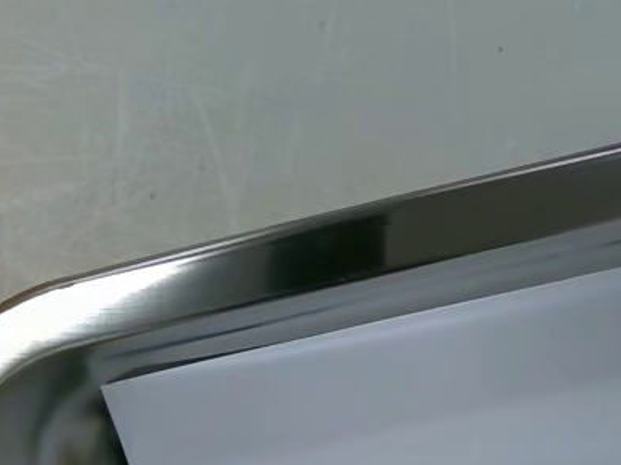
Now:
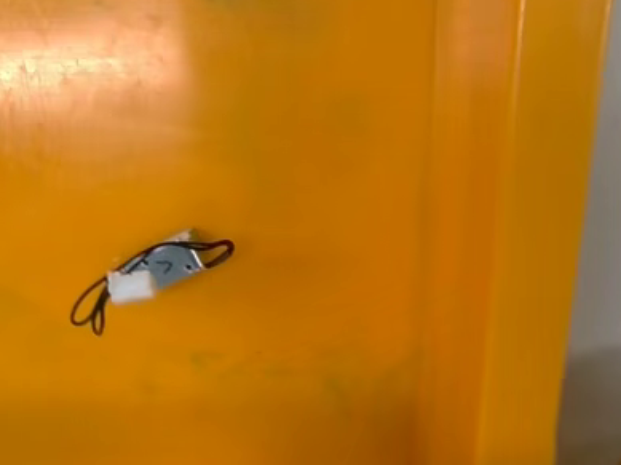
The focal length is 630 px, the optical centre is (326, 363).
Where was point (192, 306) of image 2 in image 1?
out of view
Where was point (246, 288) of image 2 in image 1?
out of view
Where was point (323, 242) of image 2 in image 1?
out of view
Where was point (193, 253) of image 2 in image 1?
out of view
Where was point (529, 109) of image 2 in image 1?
out of view
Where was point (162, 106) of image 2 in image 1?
out of view
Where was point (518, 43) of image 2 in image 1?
out of view
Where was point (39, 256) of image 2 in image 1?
out of view
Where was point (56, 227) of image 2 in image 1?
out of view
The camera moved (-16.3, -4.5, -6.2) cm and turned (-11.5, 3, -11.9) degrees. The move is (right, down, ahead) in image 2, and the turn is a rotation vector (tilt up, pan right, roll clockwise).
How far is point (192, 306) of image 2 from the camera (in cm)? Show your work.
Match in image 1: out of view, so can't triangulate
Depth ≈ 18.7 cm
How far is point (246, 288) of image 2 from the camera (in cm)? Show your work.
Match in image 1: out of view, so can't triangulate
Depth ≈ 18.4 cm
